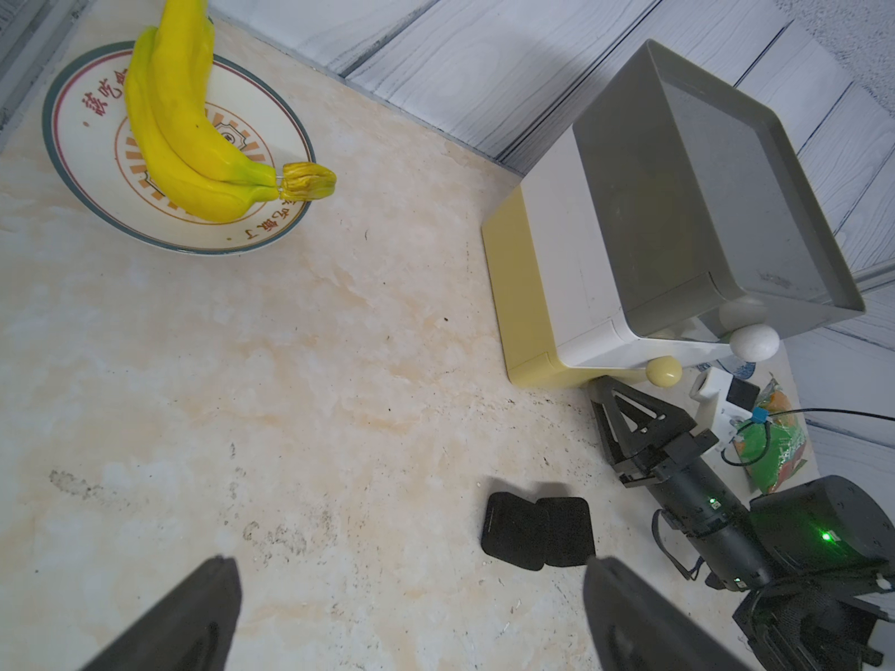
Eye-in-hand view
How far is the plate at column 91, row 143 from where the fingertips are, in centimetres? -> 37.3
